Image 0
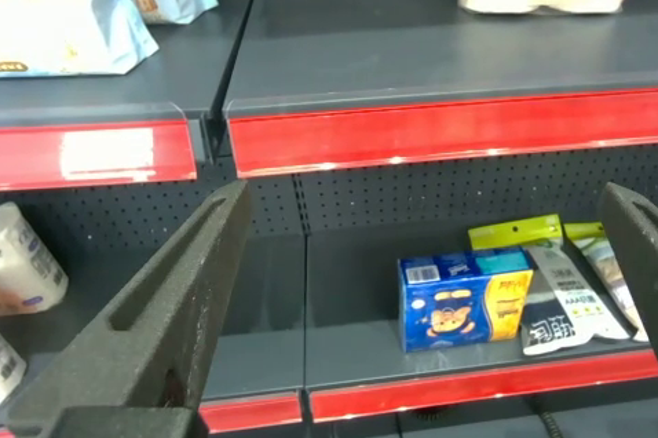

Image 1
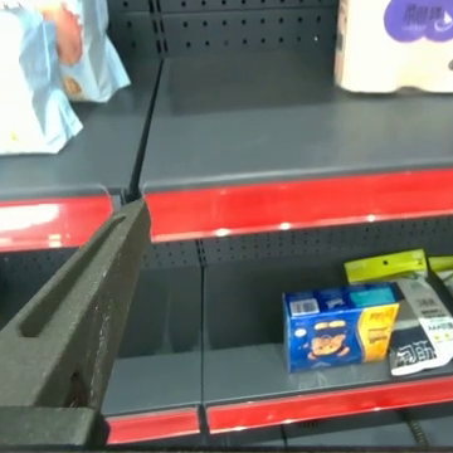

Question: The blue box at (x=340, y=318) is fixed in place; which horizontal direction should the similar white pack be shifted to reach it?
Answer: Left

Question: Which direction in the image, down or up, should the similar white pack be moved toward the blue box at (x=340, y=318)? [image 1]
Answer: Down

